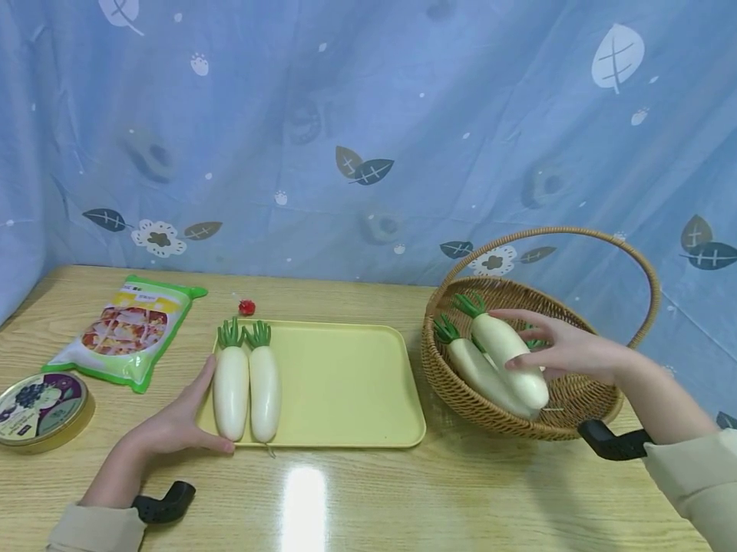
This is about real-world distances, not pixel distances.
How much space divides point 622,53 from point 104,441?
0.833 metres

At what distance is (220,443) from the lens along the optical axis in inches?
16.03

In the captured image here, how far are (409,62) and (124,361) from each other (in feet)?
1.871

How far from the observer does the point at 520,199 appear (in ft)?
2.072

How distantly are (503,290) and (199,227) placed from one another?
1.748 ft

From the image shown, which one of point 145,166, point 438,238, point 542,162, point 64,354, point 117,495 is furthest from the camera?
point 438,238

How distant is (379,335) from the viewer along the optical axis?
60.9cm

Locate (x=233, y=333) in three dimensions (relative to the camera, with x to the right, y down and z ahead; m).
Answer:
(-0.206, 0.098, 0.525)

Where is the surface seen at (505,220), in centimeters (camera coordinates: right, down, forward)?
(23.7, -10.8, 65.8)

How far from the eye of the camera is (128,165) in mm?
495

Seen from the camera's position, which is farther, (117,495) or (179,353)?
(179,353)

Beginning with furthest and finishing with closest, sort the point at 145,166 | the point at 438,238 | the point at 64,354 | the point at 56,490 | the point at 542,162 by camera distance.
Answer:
the point at 438,238 > the point at 542,162 > the point at 145,166 > the point at 64,354 > the point at 56,490

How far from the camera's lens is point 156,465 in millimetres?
396

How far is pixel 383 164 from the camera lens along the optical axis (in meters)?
0.531

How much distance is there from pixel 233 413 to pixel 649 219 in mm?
706

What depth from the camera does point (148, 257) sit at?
0.622m

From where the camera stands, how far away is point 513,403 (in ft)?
1.425

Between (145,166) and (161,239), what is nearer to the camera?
(145,166)

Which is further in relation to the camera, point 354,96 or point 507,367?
point 354,96

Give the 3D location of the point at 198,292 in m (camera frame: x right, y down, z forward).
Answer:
(-0.294, 0.031, 0.593)

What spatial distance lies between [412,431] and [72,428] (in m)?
0.426

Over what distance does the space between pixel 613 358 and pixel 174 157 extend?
59.6 cm

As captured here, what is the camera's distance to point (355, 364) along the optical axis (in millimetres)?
552
